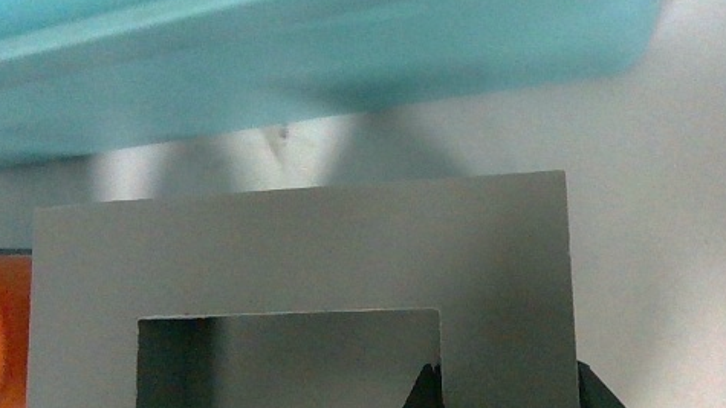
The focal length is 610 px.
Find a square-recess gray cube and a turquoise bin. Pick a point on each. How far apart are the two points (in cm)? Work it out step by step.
Square-recess gray cube: at (231, 344), depth ~ 11.0 cm
Turquoise bin: at (101, 26), depth ~ 11.8 cm
Gap in the image plane ~ 6.7 cm
Depth gap = 11.8 - 11.0 = 0.8 cm
Distance = sqrt(gap in the image plane**2 + depth gap**2) = sqrt(6.7**2 + 0.8**2) = 6.7 cm
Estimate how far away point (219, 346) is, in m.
0.110
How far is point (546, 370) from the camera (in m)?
0.087
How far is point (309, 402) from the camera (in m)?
0.107
